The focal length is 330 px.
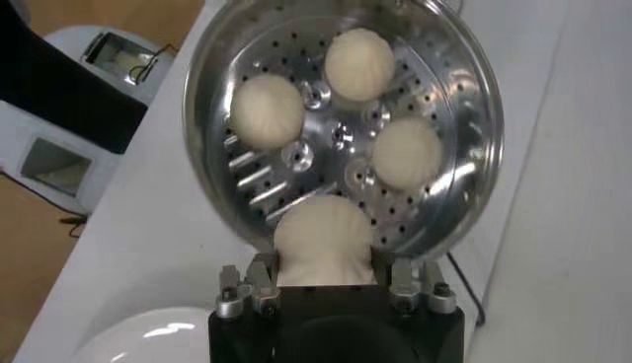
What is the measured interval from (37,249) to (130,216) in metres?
0.978

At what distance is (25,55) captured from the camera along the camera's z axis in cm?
69.0

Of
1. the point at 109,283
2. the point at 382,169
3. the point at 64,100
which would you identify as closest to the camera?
the point at 382,169

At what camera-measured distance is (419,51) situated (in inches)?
14.86

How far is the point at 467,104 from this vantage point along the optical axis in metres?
0.340

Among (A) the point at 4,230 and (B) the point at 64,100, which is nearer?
(B) the point at 64,100

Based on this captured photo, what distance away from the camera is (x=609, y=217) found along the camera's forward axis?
0.568 meters

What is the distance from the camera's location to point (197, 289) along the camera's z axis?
18.23 inches

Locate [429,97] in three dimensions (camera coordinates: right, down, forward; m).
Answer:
(0.130, -0.106, 0.380)

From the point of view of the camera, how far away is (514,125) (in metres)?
0.573

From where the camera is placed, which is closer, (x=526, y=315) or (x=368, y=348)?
(x=368, y=348)

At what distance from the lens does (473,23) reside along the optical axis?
1.949ft

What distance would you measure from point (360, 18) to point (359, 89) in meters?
0.094

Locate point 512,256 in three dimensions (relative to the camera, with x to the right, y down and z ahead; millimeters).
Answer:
(321, 115, 534)

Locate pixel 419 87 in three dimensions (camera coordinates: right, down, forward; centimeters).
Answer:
(12.0, -11.8, 38.4)

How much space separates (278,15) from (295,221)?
243 mm

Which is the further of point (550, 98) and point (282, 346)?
point (550, 98)

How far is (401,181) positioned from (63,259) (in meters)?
1.279

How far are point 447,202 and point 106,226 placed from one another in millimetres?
455

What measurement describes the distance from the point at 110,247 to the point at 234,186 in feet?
0.818

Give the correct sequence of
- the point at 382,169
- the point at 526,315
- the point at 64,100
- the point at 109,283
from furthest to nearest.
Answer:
the point at 64,100
the point at 526,315
the point at 109,283
the point at 382,169

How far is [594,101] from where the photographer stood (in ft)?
1.979

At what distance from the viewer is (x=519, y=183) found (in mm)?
556
